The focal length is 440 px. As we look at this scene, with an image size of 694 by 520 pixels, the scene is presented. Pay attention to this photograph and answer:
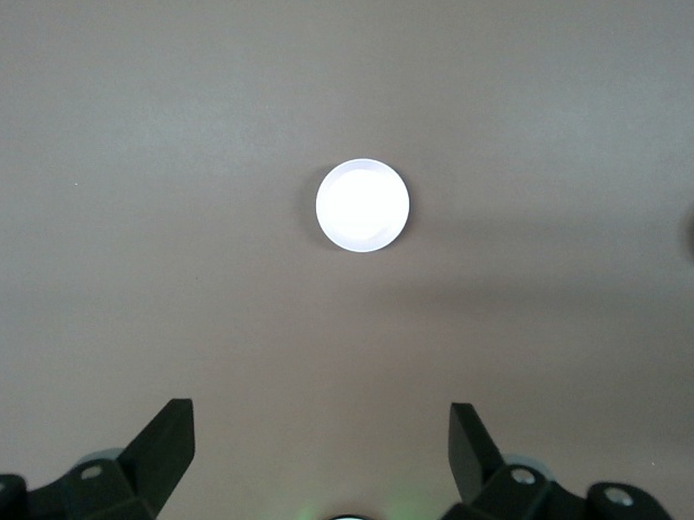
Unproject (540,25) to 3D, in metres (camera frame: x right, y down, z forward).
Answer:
(0.251, -0.304, 0.558)

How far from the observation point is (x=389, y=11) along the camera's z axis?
55.6cm

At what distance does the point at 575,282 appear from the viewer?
0.62m

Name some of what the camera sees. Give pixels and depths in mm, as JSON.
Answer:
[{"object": "white bowl", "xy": [362, 206], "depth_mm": 600}]

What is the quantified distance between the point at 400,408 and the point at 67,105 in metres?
0.63

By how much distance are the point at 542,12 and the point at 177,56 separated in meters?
0.47

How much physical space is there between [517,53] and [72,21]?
22.73 inches

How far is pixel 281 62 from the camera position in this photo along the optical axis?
22.37 inches

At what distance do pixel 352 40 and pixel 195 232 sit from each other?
0.33m

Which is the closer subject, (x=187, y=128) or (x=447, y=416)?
(x=187, y=128)

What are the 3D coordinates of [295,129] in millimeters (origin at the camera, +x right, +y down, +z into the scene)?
(-69, -175, 584)

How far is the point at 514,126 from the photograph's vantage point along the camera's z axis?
0.58 meters

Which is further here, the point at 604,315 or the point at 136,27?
the point at 604,315

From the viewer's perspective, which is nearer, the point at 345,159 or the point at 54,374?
the point at 345,159

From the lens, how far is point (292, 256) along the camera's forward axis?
2.016 ft

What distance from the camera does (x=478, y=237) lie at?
608 mm

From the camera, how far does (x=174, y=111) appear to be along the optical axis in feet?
1.90

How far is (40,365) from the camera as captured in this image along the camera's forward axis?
0.65m
